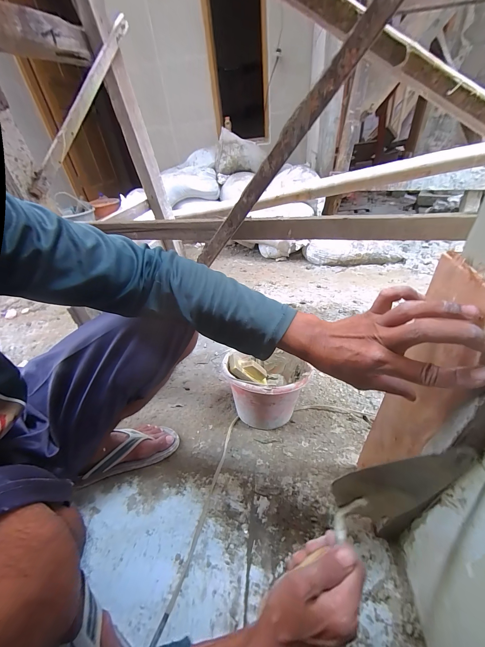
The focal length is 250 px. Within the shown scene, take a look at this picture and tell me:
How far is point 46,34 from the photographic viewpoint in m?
0.59

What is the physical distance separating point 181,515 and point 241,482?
13.3 cm

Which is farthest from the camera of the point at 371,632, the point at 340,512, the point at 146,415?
the point at 146,415

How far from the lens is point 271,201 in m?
0.90

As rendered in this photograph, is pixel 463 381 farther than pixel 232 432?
No

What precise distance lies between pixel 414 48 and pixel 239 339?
0.80 meters

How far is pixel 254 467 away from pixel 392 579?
284mm

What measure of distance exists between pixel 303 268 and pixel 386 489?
4.231 ft

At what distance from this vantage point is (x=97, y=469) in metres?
0.54

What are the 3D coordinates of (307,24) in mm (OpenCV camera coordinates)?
(380, -1762, 1498)

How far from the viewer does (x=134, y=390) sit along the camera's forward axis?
0.40 m

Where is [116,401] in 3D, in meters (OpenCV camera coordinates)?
(-0.193, 0.120, 0.391)

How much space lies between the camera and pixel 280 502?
0.51 meters

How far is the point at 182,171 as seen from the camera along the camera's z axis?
6.101 ft

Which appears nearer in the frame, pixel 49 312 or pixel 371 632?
pixel 371 632

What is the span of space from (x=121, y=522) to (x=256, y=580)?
27.4 cm

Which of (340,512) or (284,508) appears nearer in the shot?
(340,512)

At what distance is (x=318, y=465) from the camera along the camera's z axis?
0.57m

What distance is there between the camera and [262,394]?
22.91 inches

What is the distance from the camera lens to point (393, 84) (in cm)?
122.2

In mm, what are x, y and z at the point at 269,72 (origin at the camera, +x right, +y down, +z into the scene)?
(213, -1966, 1993)

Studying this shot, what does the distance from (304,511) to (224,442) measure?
0.23 meters

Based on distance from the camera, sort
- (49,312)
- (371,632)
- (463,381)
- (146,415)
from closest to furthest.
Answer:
(463,381) → (371,632) → (146,415) → (49,312)
